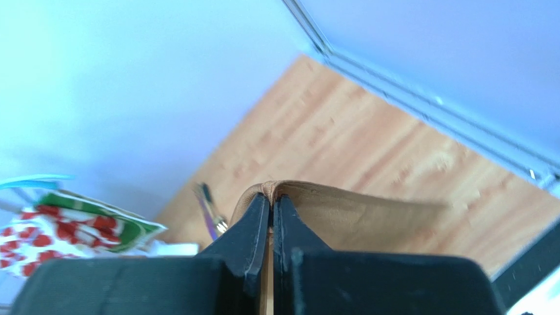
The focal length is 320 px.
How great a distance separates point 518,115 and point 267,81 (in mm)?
614

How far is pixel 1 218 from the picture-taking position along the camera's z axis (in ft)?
2.48

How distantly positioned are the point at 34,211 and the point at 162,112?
0.36 metres

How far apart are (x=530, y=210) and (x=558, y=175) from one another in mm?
65

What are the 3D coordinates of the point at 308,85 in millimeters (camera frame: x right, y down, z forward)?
(75, -192, 841)

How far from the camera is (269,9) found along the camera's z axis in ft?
2.65

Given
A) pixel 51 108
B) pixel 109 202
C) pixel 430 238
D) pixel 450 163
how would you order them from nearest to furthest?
pixel 430 238 → pixel 450 163 → pixel 51 108 → pixel 109 202

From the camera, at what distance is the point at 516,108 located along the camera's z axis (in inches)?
18.48

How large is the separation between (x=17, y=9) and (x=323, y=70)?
65.9 cm

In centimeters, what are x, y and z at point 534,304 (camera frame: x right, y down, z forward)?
(32.7, 18.9, 40.8)

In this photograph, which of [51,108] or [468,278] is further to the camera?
[51,108]

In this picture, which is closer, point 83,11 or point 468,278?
point 468,278

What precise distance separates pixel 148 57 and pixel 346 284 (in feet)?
2.63

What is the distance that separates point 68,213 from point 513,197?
803 millimetres

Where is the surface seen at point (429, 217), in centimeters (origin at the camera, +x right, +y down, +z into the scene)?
(24.6, 10.0, 52.4)

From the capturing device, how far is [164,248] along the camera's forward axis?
852 mm

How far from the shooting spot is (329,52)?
0.86 meters

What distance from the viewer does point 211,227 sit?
81.3 cm

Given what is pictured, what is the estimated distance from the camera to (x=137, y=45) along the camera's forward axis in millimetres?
701

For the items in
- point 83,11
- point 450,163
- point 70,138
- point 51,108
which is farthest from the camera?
point 70,138

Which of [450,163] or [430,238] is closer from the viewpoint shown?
[430,238]

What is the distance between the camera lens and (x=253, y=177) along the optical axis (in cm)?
80.8

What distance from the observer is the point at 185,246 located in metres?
0.81
